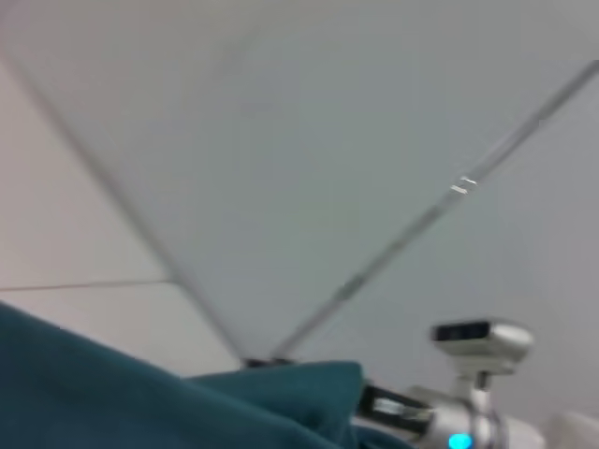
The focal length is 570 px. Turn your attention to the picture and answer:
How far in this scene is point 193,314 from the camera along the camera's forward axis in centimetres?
81.6

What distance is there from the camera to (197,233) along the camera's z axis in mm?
830

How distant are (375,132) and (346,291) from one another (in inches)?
8.57

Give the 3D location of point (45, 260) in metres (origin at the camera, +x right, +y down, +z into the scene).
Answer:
(-0.271, 0.035, 0.631)

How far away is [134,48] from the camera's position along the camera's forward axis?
86.9cm

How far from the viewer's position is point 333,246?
775 mm

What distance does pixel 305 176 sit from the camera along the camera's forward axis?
789 mm

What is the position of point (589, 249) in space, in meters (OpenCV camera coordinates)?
(0.358, 0.025, 0.697)

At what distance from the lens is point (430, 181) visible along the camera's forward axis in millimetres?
745

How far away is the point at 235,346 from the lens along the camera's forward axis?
80.6 cm

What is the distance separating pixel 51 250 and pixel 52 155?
0.256 metres

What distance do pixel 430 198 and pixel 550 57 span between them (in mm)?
224

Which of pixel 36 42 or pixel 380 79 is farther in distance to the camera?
pixel 36 42

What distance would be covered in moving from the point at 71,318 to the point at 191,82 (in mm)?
407

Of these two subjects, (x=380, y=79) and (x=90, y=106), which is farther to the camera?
(x=90, y=106)

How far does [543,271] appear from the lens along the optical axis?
27.92 inches

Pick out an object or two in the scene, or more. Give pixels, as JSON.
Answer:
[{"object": "blue shirt", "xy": [141, 394]}, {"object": "lit indicator", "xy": [460, 441]}]

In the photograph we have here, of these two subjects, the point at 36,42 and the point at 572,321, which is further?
the point at 36,42
